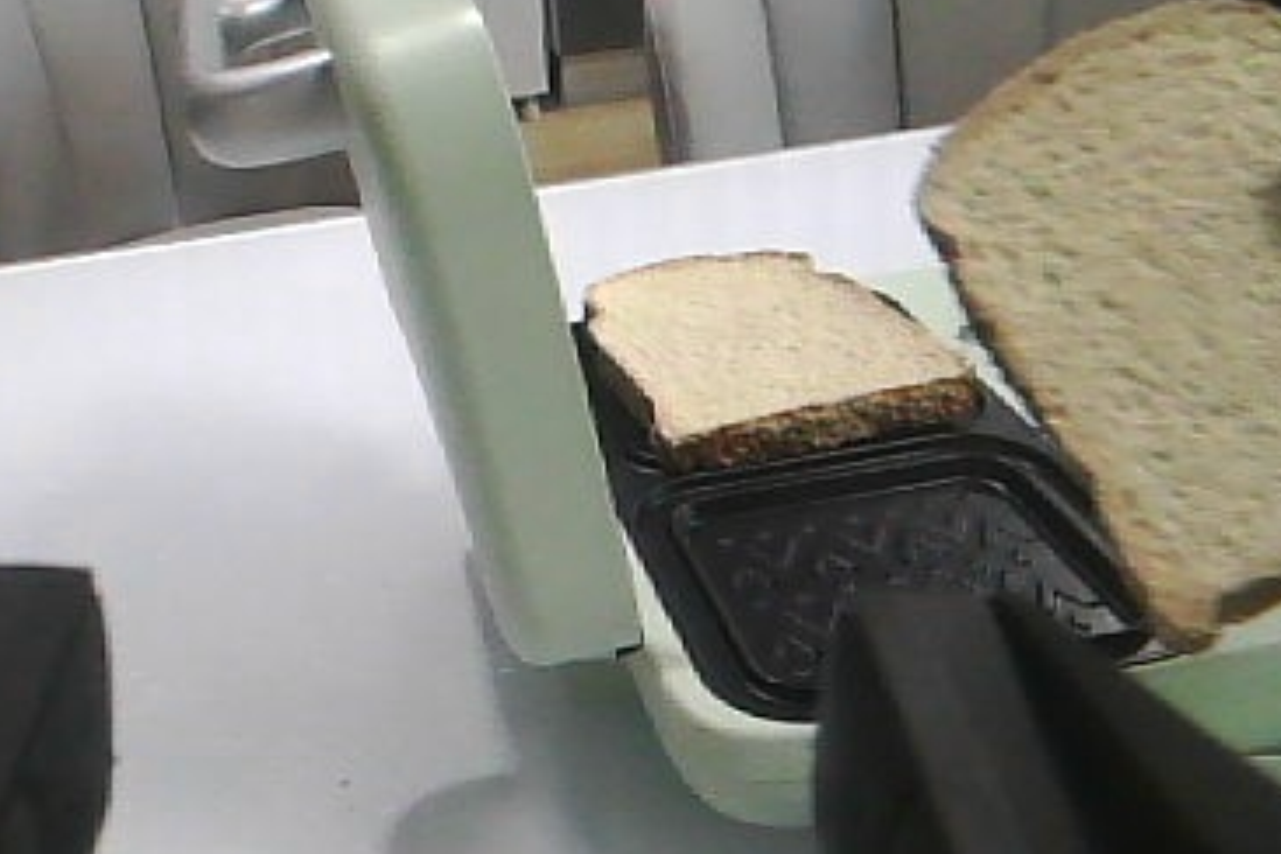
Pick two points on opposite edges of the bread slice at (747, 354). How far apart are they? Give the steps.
Actual span ≈ 10.9 cm
Endpoints: (613, 381), (915, 321)
Span in the image = sqrt((915 - 613)^2 + (381 - 321)^2) = 308 px
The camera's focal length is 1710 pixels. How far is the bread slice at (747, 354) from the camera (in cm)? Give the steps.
Depth = focal length * actual span / span in the image = 1710 * 10.9 / 308 = 60.5 cm
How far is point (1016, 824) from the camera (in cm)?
9.4
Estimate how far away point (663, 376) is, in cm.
57.9
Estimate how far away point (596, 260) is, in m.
0.856
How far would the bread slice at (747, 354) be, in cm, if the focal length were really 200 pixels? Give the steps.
Depth = focal length * actual span / span in the image = 200 * 10.9 / 308 = 7.1 cm
